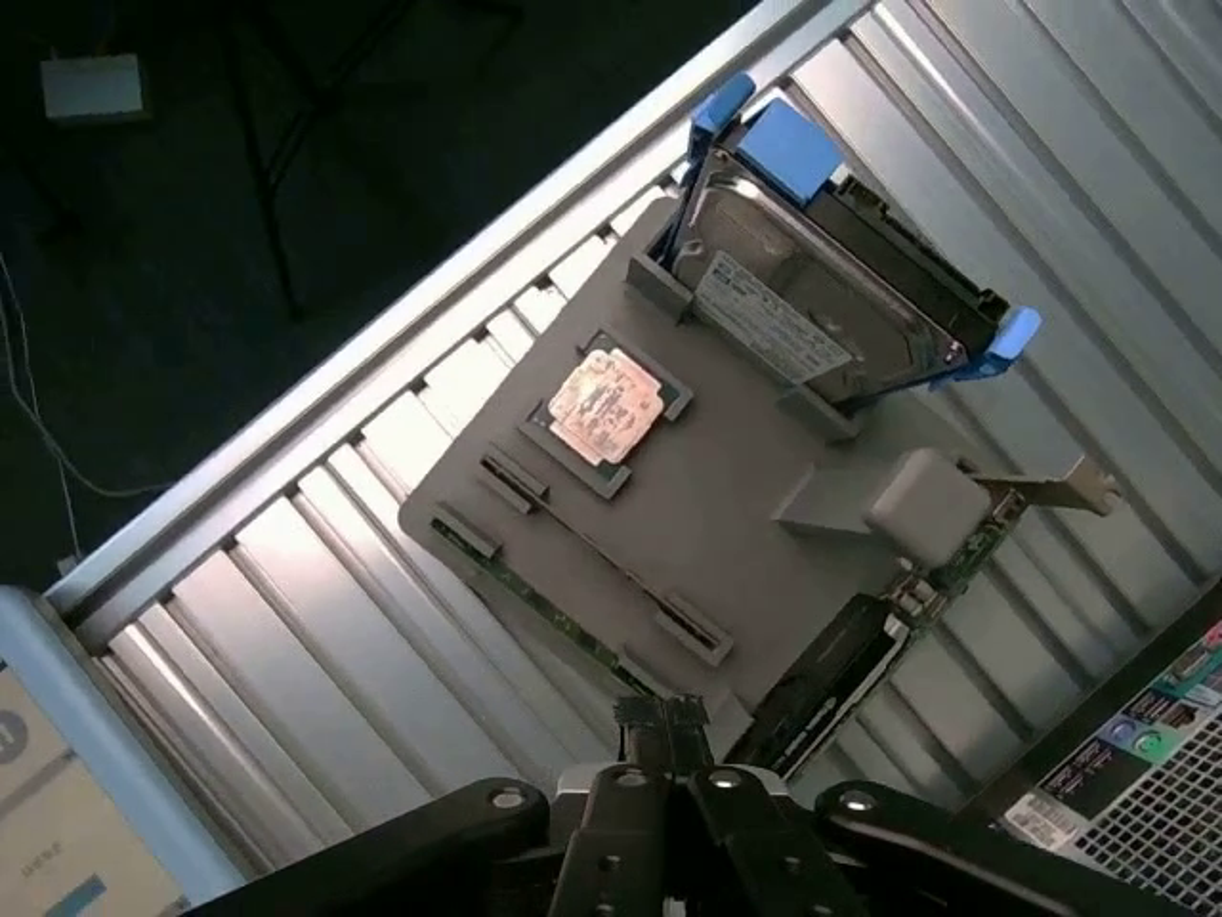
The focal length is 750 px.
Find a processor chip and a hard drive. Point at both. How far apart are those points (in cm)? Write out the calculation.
Processor chip: at (604, 409), depth ~ 34.9 cm
Hard drive: at (829, 291), depth ~ 23.6 cm
Gap in the image plane ~ 7.7 cm
Depth gap = 34.9 - 23.6 = 11.3 cm
Total distance = sqrt(gap in the image plane**2 + depth gap**2) = sqrt(7.7**2 + 11.3**2) = 13.7 cm
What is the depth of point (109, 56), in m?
1.203
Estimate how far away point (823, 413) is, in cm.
33.0
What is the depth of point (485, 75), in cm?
120.7
